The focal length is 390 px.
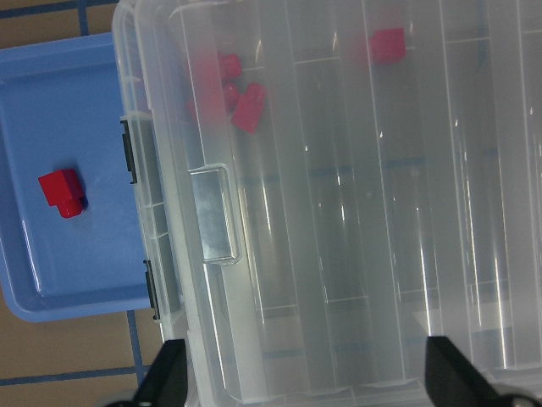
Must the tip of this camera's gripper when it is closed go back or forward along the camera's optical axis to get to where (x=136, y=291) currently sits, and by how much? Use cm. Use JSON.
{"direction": "forward", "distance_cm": 34.1}

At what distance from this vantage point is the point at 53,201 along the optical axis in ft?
1.543

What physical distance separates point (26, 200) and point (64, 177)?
78mm

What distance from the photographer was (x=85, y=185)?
1.635ft

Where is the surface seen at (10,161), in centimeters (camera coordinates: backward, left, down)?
(-49.5, 33.2, -5.5)

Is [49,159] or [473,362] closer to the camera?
[473,362]

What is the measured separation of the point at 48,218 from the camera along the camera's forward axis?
0.504 metres

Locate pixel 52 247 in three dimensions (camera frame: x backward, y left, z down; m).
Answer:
(-0.508, 0.286, 0.054)

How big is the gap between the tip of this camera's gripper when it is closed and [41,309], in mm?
456

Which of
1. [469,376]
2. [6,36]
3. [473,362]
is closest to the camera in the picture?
[469,376]

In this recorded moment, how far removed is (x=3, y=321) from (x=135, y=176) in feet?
1.199

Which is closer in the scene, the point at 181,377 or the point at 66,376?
the point at 181,377

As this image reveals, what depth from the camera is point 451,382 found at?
12.3 centimetres

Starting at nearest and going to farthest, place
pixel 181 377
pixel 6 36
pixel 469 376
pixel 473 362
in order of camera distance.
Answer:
pixel 469 376, pixel 181 377, pixel 473 362, pixel 6 36

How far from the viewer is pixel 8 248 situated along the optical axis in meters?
0.485

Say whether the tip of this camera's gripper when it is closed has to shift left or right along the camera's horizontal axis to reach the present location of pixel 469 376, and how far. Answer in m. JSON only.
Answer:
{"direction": "right", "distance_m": 0.045}

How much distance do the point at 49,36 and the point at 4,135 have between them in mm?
135

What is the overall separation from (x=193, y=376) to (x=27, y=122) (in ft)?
1.230

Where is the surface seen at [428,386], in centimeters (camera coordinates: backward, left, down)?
(-14.3, -5.7, 6.6)

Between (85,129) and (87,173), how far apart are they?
0.055 m

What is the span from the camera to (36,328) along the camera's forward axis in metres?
0.522

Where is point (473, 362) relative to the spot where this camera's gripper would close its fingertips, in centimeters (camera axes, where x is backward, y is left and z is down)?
(-15.8, -15.0, 7.0)

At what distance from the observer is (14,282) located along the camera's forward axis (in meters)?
0.489

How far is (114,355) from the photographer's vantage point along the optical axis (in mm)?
525

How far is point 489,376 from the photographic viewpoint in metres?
0.309

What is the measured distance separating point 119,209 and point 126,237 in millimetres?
38
